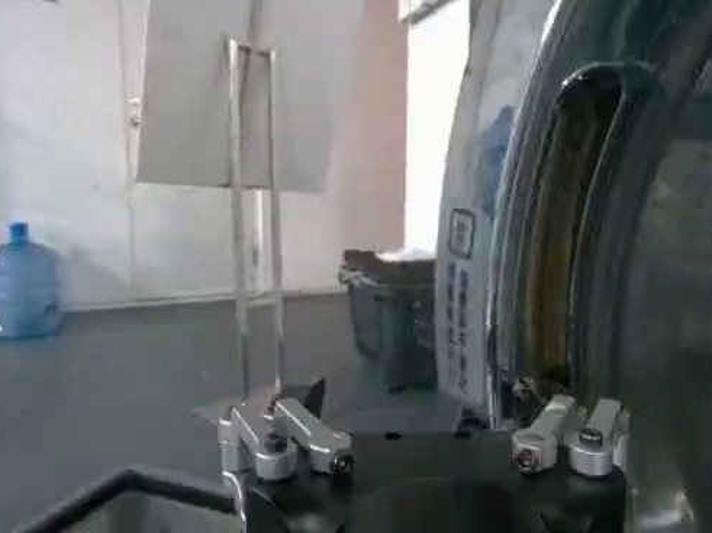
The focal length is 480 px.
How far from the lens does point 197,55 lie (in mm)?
1257

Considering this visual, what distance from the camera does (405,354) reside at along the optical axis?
4.898 ft

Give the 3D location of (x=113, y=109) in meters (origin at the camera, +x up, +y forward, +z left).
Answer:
(0.882, 2.824, 1.353)

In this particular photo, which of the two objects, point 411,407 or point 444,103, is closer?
point 411,407

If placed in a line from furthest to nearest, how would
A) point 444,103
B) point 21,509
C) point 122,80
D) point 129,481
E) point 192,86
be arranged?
1. point 122,80
2. point 444,103
3. point 192,86
4. point 21,509
5. point 129,481

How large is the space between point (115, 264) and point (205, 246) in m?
0.501

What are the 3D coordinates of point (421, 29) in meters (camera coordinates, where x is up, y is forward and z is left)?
(0.954, 1.931, -0.266)

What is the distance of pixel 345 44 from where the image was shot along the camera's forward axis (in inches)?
58.14

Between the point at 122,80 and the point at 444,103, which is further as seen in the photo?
the point at 122,80

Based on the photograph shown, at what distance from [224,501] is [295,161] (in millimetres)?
1059

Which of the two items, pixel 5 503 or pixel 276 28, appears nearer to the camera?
pixel 5 503

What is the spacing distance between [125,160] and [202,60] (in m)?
1.851

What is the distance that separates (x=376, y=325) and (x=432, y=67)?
3.505 feet

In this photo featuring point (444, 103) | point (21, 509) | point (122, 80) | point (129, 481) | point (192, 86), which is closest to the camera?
point (129, 481)

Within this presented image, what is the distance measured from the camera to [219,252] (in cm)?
306.5

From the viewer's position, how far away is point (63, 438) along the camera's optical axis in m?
1.280

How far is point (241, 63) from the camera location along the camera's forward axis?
1.321 meters

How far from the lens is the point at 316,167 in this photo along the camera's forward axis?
60.45 inches

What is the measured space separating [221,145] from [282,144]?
178mm

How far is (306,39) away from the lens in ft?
4.606

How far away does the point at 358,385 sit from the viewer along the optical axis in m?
1.571

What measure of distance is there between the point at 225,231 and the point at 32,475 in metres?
2.083

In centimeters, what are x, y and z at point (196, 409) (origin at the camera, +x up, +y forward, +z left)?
(-41.6, 143.1, 46.1)
